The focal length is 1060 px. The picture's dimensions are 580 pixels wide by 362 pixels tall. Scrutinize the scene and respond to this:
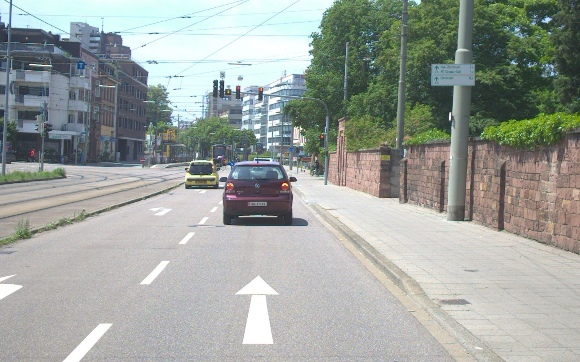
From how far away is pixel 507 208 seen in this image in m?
21.6

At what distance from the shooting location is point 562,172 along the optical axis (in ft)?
58.7

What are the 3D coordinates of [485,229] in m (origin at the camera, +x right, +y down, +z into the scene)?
(3.96, 0.97, 21.53)

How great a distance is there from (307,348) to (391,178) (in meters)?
33.2

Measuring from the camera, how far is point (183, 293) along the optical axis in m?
11.8

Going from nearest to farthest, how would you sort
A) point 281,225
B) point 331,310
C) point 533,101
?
point 331,310 → point 281,225 → point 533,101

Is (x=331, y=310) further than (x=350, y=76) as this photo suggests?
No

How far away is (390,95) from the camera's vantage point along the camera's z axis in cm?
6489

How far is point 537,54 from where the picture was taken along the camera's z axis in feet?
241

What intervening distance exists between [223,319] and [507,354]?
2.86 meters

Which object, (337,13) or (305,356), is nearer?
(305,356)

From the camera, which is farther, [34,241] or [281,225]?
[281,225]

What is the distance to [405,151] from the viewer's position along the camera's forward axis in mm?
41535

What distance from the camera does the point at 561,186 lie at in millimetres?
17920

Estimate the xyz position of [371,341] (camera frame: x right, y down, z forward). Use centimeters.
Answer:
(68, 134, 894)

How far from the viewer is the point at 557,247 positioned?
17.5 m

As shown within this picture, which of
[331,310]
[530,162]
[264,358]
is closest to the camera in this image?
[264,358]

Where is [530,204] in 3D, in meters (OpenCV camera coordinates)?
(4.55, 0.45, 20.10)

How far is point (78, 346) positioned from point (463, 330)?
3.35m

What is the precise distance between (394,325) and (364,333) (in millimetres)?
521

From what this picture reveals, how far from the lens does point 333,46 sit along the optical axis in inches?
3107

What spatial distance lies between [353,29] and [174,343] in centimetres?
7028

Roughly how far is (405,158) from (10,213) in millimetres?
19597
